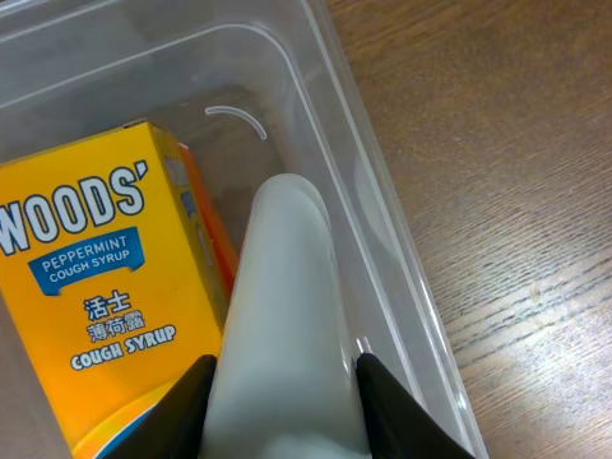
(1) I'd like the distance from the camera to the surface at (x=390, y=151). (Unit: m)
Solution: Depth: 0.215 m.
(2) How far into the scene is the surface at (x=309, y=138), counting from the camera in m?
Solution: It's about 0.209 m away.
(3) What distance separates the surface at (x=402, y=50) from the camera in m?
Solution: Depth: 0.211 m.
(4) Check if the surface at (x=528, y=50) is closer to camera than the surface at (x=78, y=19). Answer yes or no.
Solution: No.
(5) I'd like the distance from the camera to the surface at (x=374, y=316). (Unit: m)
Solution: Its depth is about 0.222 m.
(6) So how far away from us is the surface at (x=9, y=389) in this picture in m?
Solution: It's 0.200 m away.
